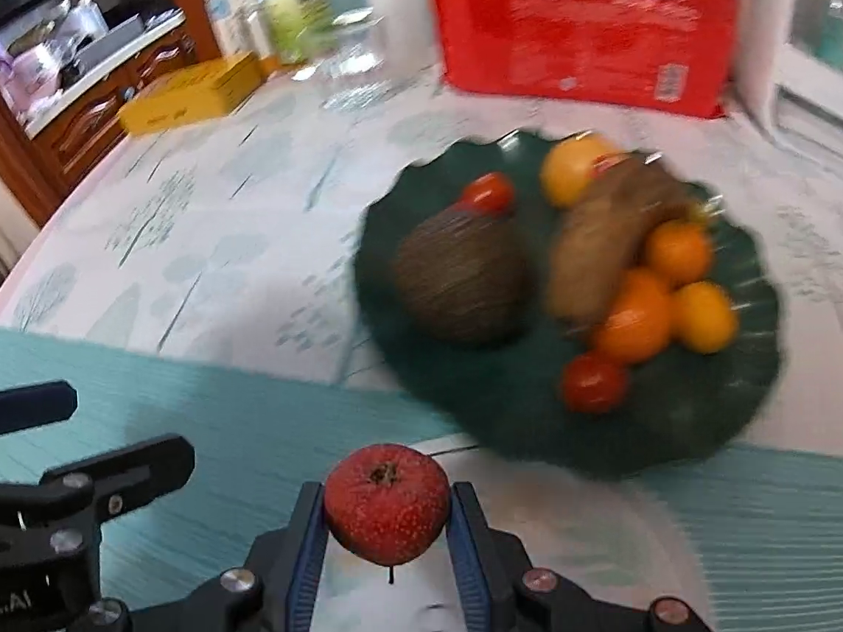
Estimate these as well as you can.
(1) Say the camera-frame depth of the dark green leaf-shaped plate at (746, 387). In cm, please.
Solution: approx. 16.1 cm
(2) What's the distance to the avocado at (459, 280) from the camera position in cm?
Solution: approx. 17.5 cm
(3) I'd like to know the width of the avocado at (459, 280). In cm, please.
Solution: approx. 6.2 cm
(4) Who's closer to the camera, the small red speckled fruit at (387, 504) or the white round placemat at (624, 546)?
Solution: the small red speckled fruit
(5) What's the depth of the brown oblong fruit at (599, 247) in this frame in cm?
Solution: approx. 15.6 cm
